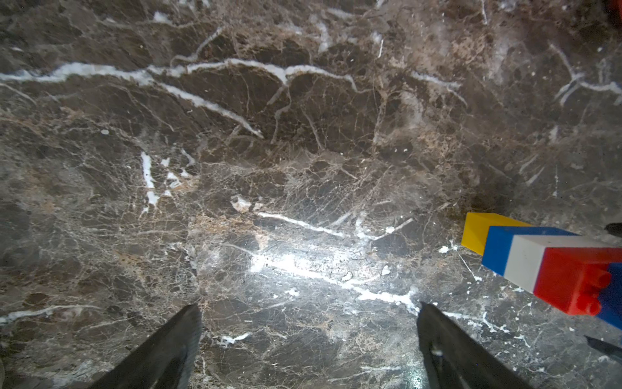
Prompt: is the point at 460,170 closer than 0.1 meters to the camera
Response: No

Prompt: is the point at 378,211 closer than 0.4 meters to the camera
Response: Yes

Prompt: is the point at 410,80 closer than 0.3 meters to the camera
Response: Yes

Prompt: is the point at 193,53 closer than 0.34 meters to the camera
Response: Yes

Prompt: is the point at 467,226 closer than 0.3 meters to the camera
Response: Yes

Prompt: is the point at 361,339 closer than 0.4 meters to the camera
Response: Yes

